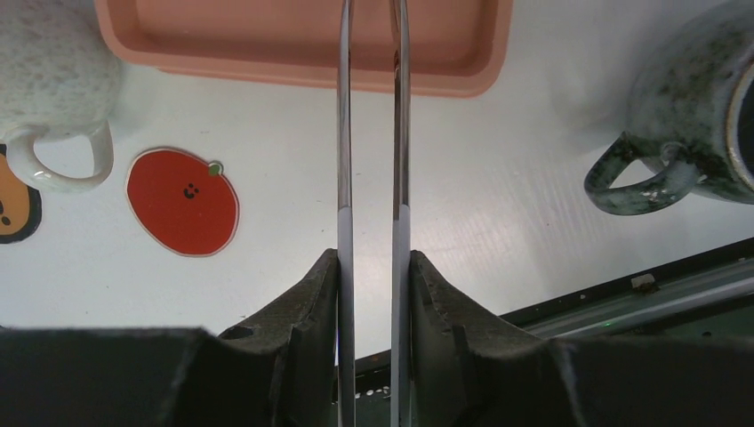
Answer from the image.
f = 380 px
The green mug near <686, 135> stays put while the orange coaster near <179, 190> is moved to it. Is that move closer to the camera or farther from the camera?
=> Closer
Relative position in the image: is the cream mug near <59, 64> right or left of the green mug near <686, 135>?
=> Left
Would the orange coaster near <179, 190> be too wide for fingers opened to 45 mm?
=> Yes
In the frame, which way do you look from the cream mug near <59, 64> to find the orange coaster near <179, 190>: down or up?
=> Down
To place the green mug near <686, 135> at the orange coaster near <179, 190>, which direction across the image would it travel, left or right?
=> Left
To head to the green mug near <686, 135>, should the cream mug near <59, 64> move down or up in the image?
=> Down
